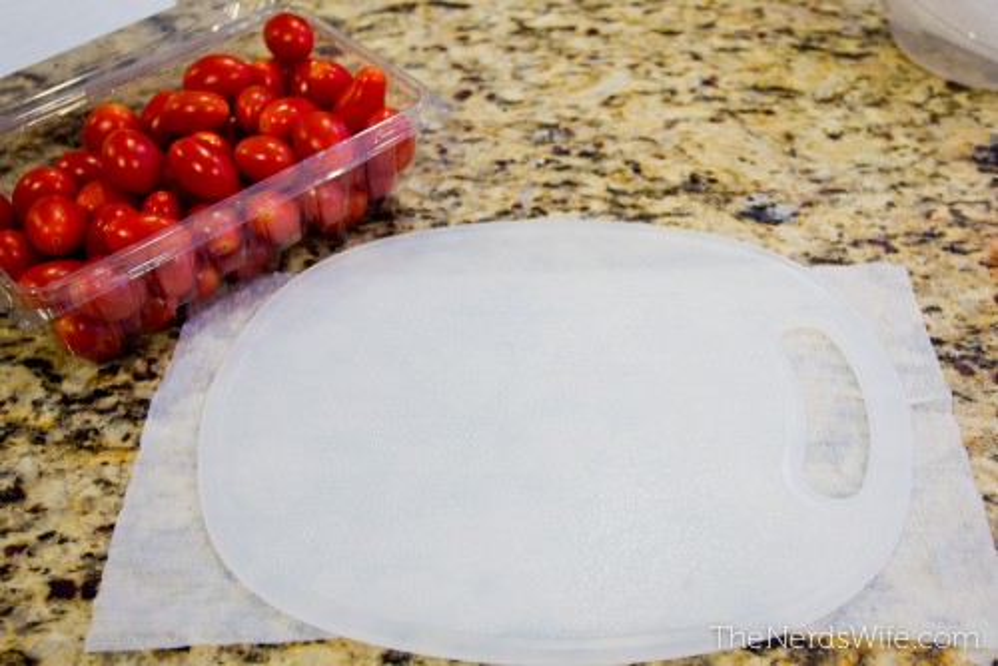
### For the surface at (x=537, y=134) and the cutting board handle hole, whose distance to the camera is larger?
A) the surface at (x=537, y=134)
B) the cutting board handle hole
A)

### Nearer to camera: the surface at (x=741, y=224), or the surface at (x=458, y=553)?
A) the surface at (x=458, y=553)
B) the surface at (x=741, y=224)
A)

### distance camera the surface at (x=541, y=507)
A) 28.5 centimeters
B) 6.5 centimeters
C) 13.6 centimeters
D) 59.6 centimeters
D)

